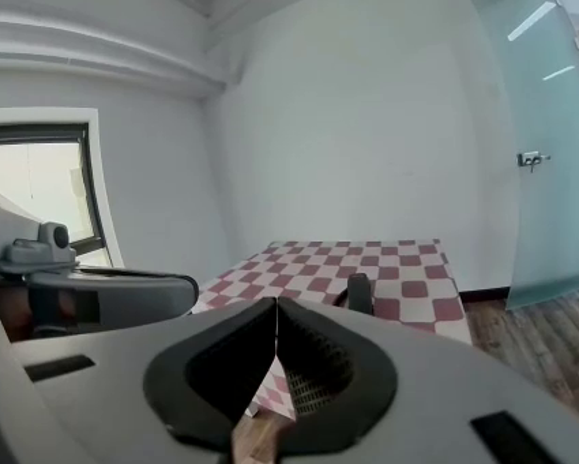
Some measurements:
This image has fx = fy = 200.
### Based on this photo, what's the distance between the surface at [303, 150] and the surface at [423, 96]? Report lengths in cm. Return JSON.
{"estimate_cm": 90.7}

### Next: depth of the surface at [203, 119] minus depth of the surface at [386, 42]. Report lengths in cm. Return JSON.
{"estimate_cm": 75.2}

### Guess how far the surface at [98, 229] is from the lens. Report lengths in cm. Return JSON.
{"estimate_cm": 117.2}

